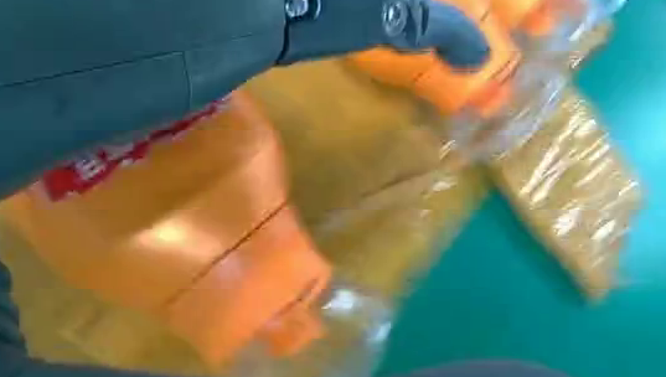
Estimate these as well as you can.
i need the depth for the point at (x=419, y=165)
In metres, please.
Around 0.30 m.

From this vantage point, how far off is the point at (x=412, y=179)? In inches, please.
The point at (x=412, y=179) sits about 12 in away.

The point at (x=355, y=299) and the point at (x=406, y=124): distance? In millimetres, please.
I'd say 113 mm.

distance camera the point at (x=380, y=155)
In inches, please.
Around 12 in.

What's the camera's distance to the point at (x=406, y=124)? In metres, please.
Its depth is about 0.31 m.

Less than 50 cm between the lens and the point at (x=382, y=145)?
yes

